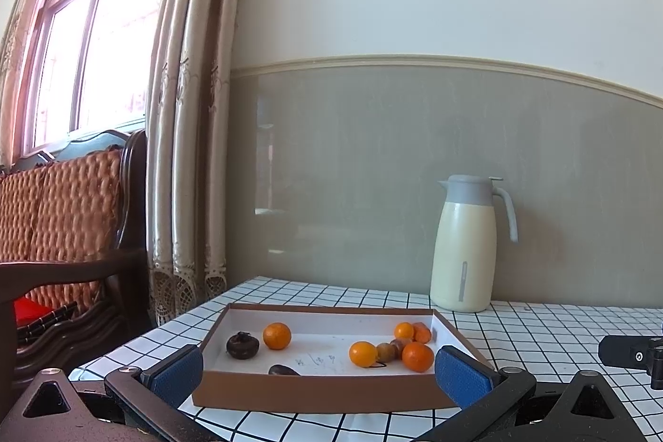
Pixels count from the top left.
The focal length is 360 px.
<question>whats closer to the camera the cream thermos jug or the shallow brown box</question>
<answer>the shallow brown box</answer>
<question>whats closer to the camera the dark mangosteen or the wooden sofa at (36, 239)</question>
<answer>the dark mangosteen</answer>
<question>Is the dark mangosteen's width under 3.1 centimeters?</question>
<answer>no</answer>
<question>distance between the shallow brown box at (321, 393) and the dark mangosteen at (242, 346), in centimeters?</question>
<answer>14.9 centimeters</answer>
